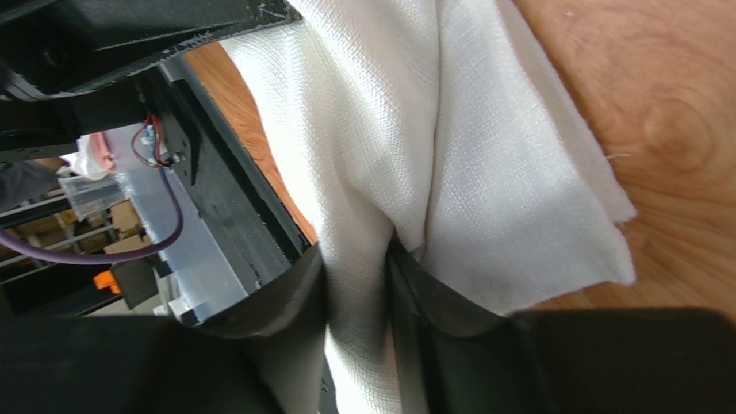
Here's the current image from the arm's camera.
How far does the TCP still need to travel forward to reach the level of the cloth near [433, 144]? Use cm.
0.7 centimeters.
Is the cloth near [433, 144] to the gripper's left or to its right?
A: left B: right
B
